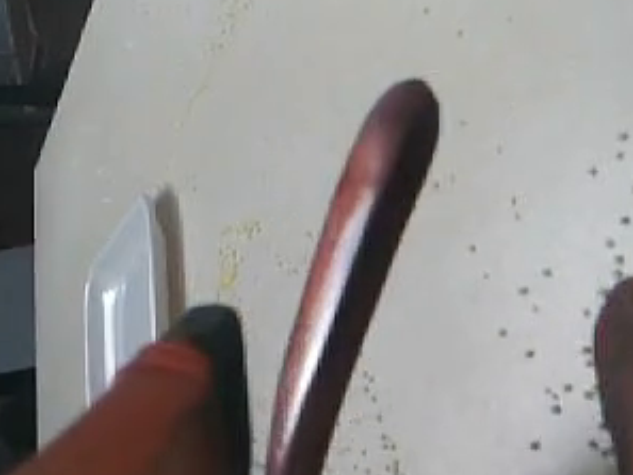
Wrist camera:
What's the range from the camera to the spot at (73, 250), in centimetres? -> 81.9
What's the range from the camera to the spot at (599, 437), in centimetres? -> 18.4
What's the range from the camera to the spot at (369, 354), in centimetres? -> 28.1
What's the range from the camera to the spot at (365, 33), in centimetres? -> 27.8
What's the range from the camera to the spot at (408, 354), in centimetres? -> 25.8
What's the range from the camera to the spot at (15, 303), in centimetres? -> 170.0
